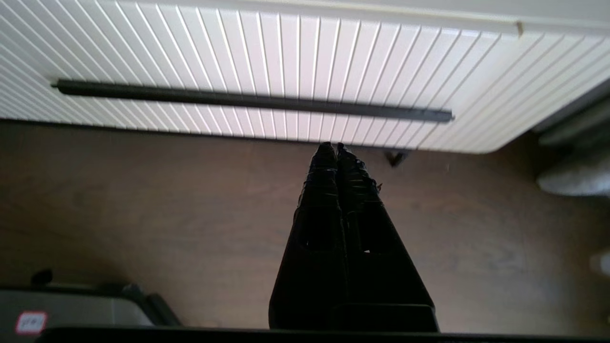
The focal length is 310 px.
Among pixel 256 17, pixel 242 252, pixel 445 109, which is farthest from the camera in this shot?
pixel 242 252

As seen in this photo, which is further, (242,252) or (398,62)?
(242,252)

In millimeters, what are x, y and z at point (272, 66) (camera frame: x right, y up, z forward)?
(-43, 137, 392)

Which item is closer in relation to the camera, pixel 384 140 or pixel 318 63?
pixel 318 63

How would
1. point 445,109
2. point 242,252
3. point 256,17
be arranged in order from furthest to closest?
point 242,252 > point 445,109 > point 256,17

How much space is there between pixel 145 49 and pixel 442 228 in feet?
2.091

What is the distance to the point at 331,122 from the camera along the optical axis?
1.718 feet

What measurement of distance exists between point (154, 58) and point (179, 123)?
0.608 feet

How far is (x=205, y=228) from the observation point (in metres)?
0.664

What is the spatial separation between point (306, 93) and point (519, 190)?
1.900 feet

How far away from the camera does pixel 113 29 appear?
0.352 metres

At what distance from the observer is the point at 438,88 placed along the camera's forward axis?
0.409m

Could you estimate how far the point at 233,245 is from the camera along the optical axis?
65.3 centimetres

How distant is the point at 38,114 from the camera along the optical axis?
1.837ft

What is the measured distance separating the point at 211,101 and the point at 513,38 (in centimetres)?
39.4

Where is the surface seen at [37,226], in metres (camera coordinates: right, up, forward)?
(-0.580, -0.116, 0.654)

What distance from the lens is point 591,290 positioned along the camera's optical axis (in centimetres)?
63.0

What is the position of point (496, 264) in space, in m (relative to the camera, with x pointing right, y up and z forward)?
(0.403, -0.193, 0.643)

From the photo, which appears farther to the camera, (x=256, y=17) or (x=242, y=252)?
(x=242, y=252)

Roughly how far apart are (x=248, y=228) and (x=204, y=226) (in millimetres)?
94

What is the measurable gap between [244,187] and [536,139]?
0.719 meters

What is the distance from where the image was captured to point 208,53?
1.239 ft

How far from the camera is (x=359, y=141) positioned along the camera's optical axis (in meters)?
0.596
